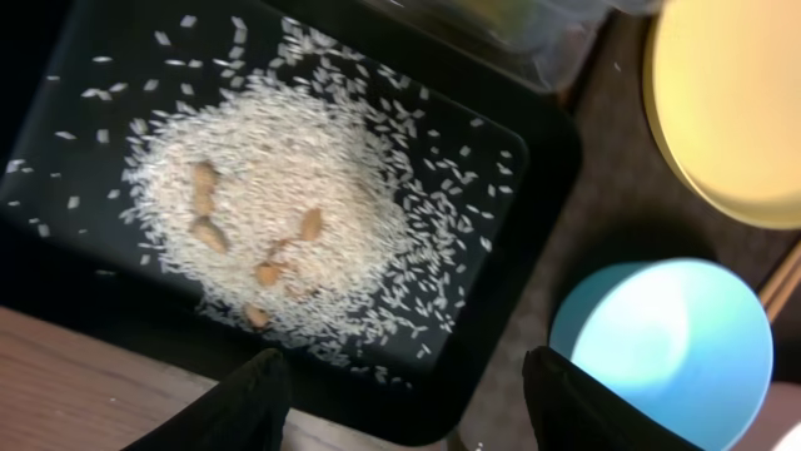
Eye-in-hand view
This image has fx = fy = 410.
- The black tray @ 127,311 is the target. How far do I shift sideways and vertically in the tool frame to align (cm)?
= left 14.1 / down 5.8
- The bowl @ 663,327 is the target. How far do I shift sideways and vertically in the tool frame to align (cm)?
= right 16.6 / down 9.9
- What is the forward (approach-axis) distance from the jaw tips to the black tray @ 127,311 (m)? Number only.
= 0.095
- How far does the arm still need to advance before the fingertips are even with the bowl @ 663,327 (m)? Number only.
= 0.132
